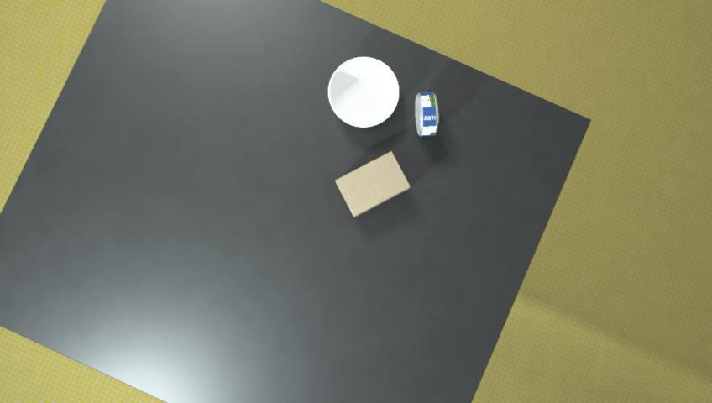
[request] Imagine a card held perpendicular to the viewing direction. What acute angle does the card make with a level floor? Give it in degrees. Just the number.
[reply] 4
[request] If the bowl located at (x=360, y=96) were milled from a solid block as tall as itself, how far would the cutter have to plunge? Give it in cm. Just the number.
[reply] 4.0
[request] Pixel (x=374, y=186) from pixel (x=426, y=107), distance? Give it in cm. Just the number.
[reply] 18.1
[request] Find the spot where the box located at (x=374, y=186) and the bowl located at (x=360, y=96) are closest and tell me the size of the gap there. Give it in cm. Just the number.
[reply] 6.1
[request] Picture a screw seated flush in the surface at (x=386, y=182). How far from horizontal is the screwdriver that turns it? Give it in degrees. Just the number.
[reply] 90
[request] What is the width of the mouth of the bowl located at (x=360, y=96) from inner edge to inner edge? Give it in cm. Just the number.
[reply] 13.5
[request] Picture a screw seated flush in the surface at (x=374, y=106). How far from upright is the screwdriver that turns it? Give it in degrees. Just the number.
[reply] 1
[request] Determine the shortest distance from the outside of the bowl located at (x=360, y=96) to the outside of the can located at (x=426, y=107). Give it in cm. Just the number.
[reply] 3.5
